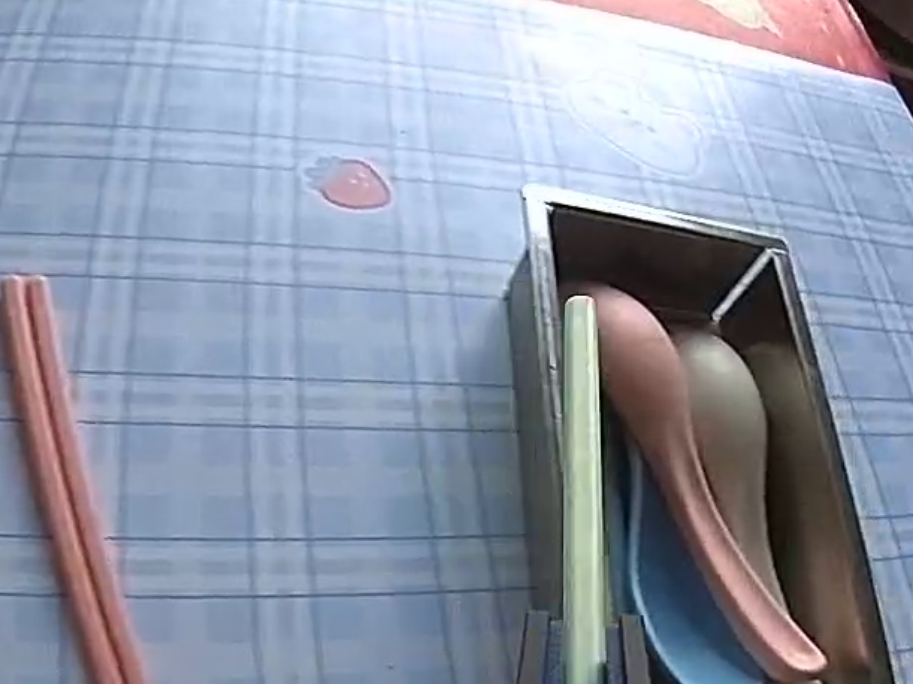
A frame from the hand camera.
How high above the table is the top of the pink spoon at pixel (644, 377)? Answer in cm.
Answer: 3.1 cm
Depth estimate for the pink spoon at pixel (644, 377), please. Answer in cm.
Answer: 27.4 cm
